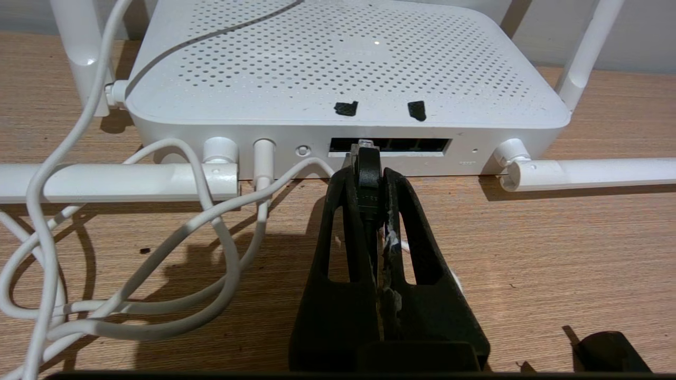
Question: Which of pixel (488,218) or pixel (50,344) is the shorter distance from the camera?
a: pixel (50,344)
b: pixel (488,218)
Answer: a

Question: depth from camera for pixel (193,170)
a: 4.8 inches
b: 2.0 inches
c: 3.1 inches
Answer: a

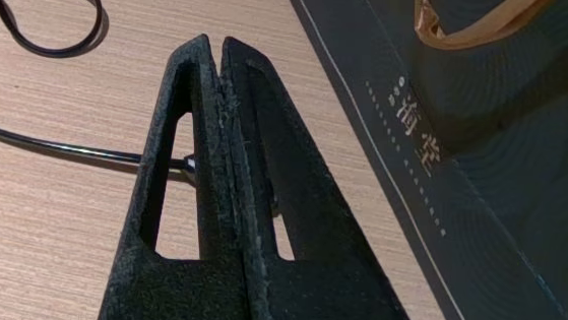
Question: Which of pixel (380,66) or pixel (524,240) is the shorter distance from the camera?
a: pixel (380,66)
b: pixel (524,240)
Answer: b

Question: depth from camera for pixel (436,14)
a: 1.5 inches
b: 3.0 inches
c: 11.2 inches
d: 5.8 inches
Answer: c

